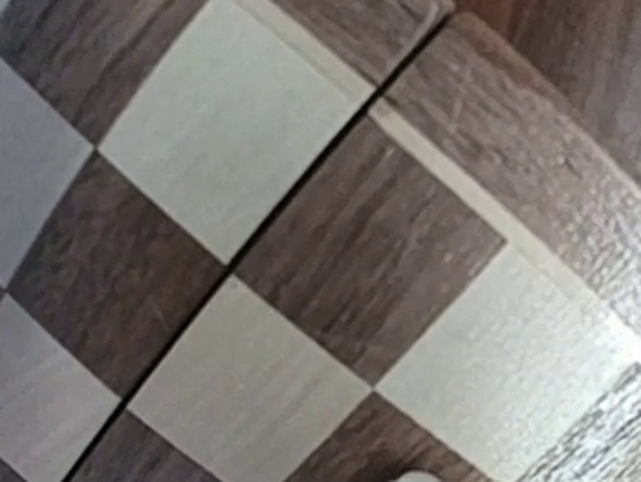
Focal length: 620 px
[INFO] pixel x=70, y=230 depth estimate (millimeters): 94
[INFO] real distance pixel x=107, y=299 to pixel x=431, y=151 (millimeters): 56
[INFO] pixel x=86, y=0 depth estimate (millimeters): 88
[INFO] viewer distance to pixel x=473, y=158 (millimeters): 86
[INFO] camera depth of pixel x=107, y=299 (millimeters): 96
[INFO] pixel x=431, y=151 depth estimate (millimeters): 86
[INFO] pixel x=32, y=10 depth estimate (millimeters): 89
